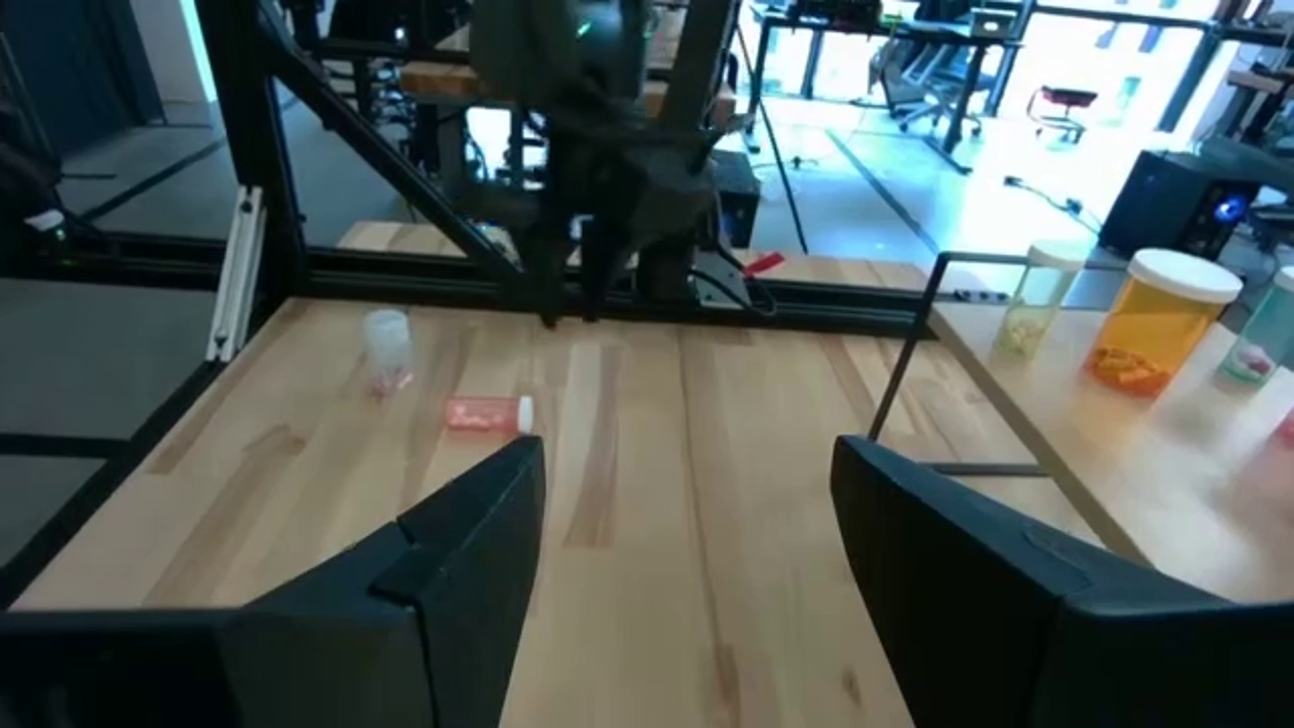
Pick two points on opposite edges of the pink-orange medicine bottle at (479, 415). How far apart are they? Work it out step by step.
Physical size ≈ 6.6 cm
Endpoints: (445, 415), (532, 415)
Apparent size = 532 − 445 = 87 px
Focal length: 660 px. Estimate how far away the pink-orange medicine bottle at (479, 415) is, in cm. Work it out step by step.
Depth = focal length × physical size / apparent size = 660 × 6.6 / 87 = 50.1 cm
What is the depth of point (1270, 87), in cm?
299.6
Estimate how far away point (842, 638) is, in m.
0.37
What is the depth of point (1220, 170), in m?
2.76
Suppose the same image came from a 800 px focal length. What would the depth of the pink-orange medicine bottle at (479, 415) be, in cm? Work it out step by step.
Depth = focal length × physical size / apparent size = 800 × 6.6 / 87 = 60.7 cm
